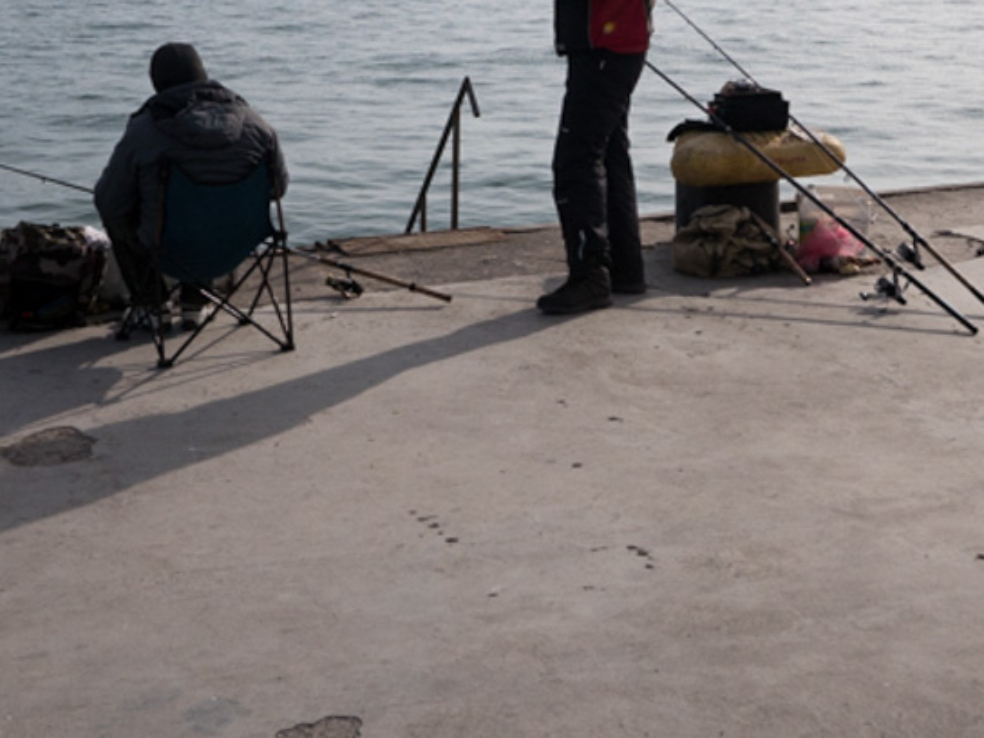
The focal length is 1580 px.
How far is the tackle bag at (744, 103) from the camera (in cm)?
689.5
